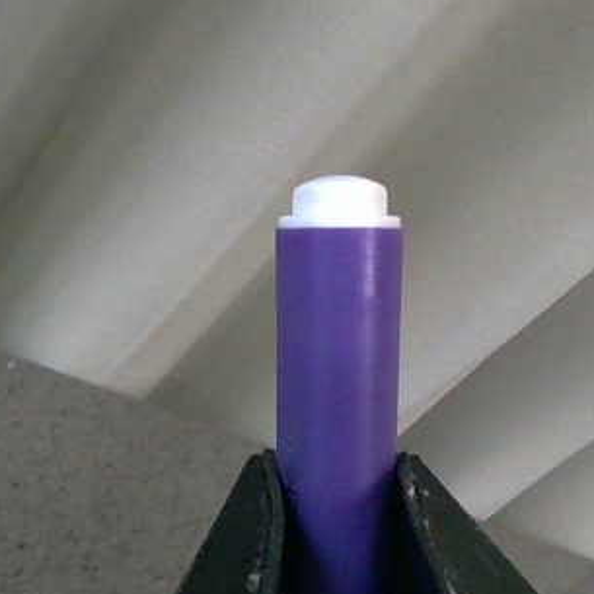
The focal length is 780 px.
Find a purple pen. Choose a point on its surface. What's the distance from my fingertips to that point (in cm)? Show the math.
Where the fingertips would meet: at (324, 487), depth ≈ 10.2 cm
Purple pen: at (337, 248), depth ≈ 8.6 cm
Forward = object depth − fingertip depth = 8.6 − 10.2 = -1.6 cm
Right of the fingertips ≈ 0.0 cm
Down from the fingertips ≈ -3.0 cm
Straight-line distance = √(forward² + right² + down²) = √((-1.6)² + 0.0² + (-3.0)²) = 3.4 cm
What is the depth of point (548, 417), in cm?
49.1
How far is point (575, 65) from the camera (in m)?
0.345
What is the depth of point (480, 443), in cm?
50.4
